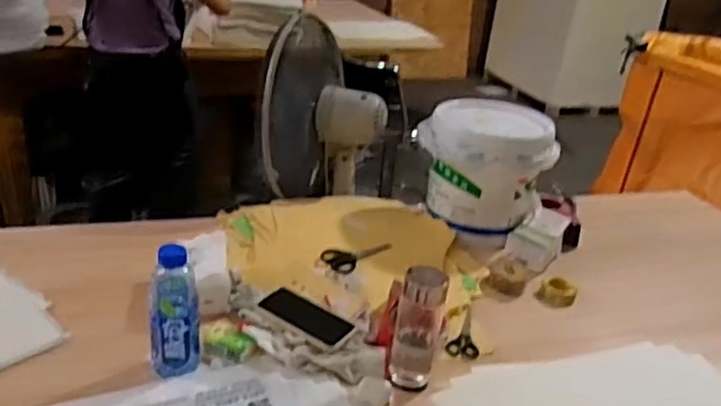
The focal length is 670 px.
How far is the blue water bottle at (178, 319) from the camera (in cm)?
93.8
